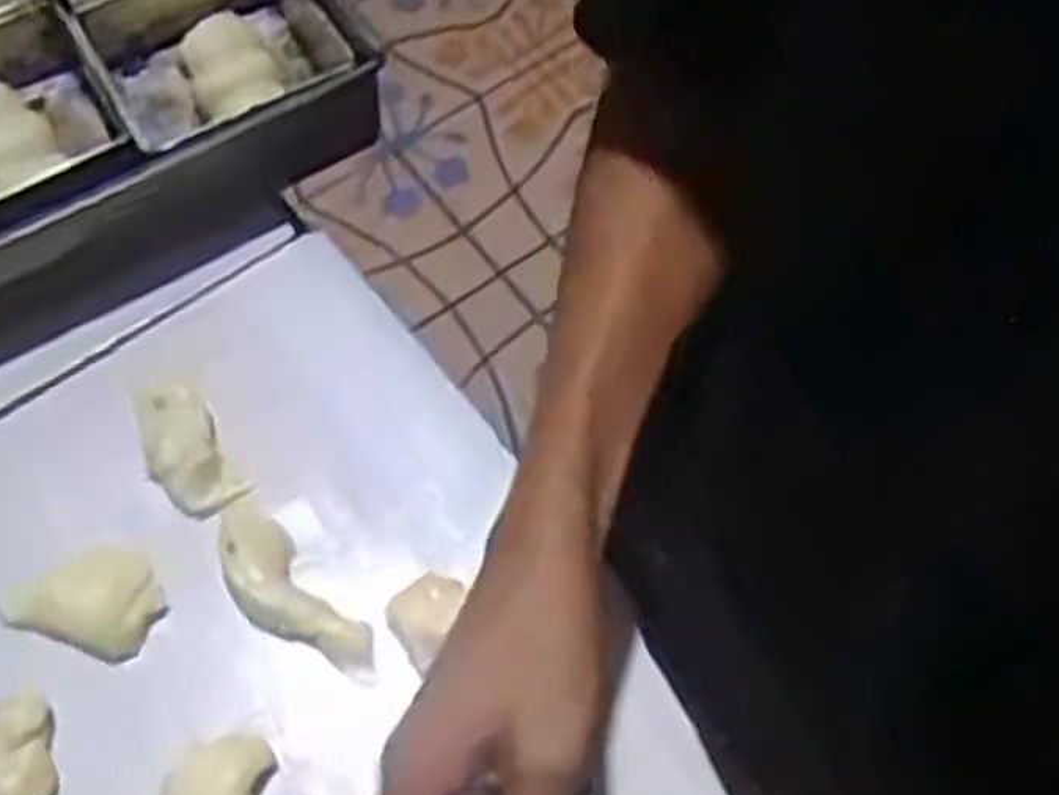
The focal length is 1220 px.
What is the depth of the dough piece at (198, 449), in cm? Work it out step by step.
Opposite edges: (151, 387), (214, 514)
True size: about 6.2 cm
Size in pixels = sqrt((214 - 151)^2 + (514 - 387)^2) = 142 px
Distance = focal length * true size / size in pixels = 1220 * 6.2 / 142 = 53.3 cm
